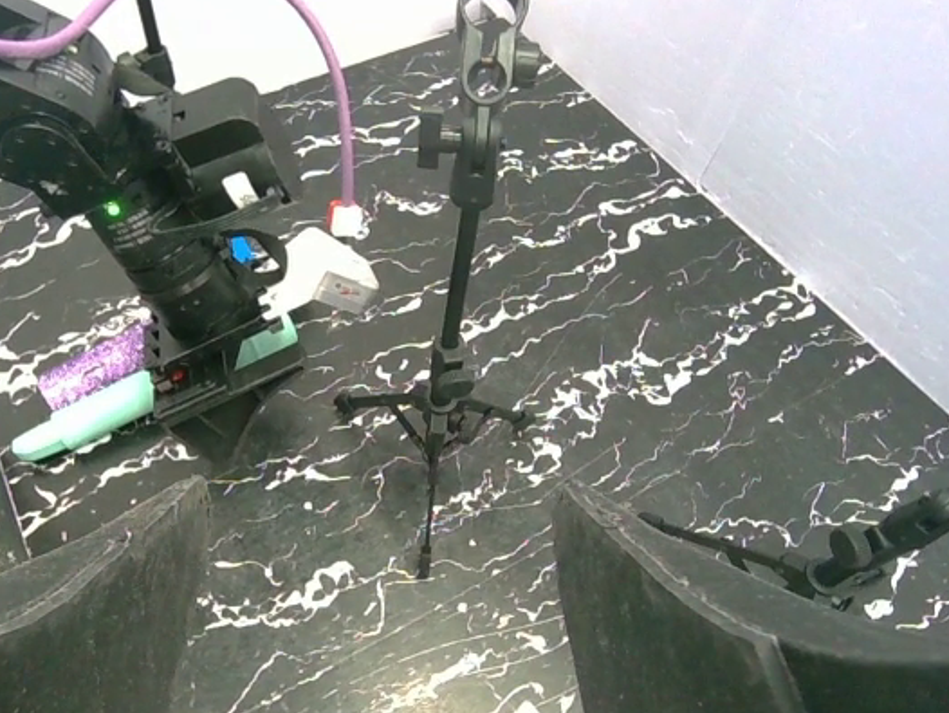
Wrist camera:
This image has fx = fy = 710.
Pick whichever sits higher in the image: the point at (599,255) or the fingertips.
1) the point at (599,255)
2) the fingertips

1)

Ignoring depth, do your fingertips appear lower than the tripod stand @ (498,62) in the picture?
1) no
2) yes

2)

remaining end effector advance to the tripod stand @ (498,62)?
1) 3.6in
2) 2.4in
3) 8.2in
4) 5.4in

3)

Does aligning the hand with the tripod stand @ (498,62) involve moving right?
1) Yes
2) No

1)

